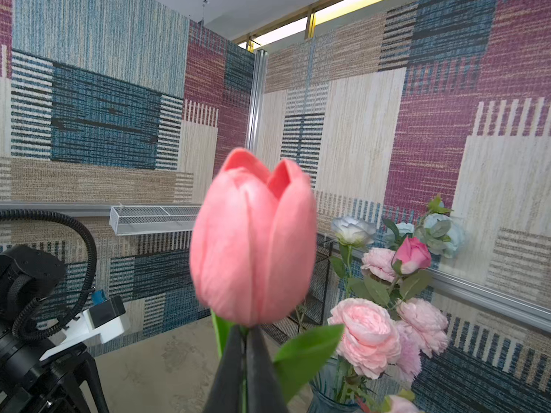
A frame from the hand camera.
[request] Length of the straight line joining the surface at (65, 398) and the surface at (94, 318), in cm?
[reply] 8.1
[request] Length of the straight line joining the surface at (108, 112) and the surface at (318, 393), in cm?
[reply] 75.1
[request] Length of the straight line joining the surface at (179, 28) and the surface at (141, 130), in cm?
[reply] 30.4
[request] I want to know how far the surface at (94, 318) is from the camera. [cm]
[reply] 29.2
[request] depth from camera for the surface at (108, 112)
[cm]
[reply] 60.3
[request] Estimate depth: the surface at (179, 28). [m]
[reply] 0.690
